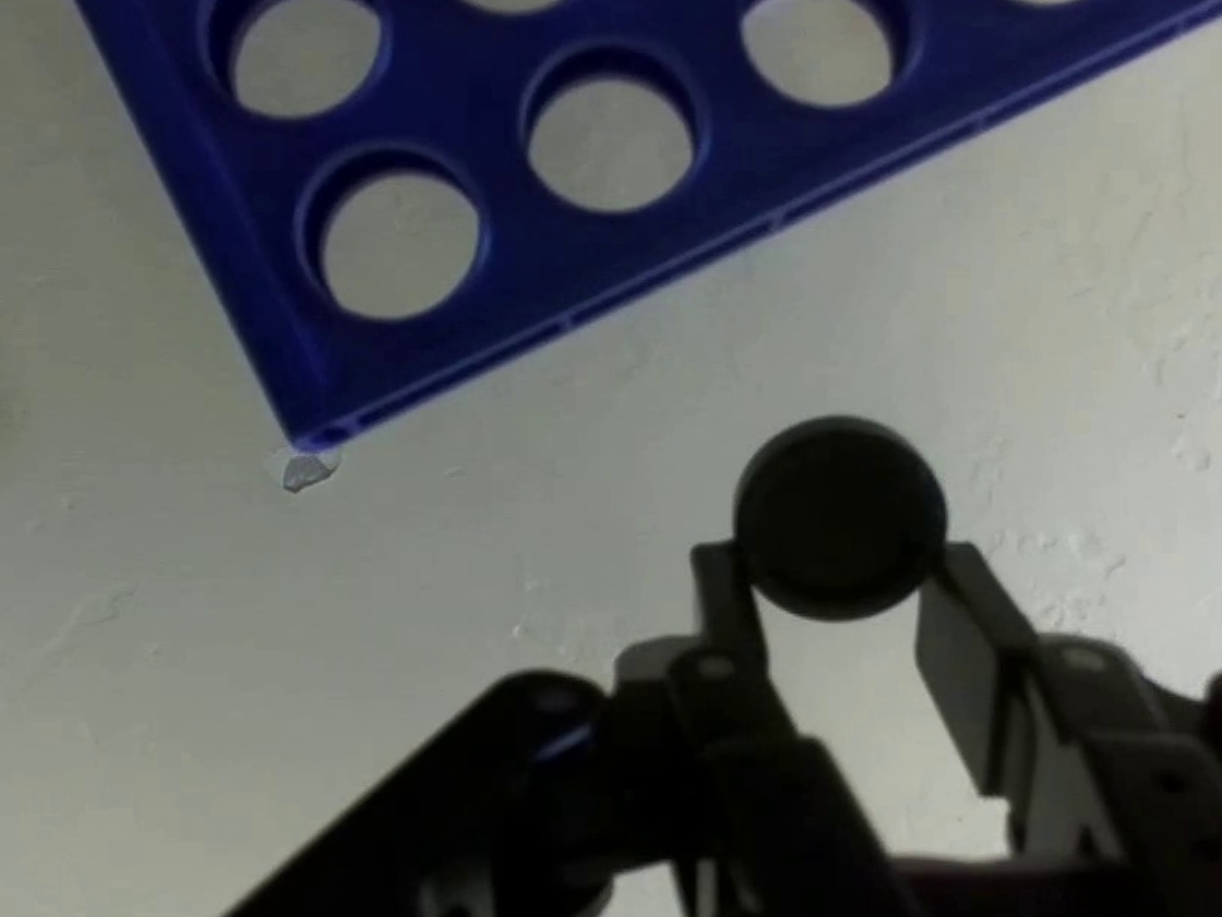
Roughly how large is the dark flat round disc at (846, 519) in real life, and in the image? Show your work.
Real span ≈ 3.2 cm
Edge pixels: (733, 519), (946, 519)
Span in pixels = 946 − 733 = 213 px
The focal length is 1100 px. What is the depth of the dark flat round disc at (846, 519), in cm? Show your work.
Depth = focal length × real span ÷ span in pixels = 1100 × 3.2 ÷ 213 = 16.5 cm
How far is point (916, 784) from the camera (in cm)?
31.5
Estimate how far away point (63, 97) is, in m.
0.31
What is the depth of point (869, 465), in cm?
16.9
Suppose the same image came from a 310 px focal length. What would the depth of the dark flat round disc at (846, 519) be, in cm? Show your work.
Depth = focal length × real span ÷ span in pixels = 310 × 3.2 ÷ 213 = 4.7 cm
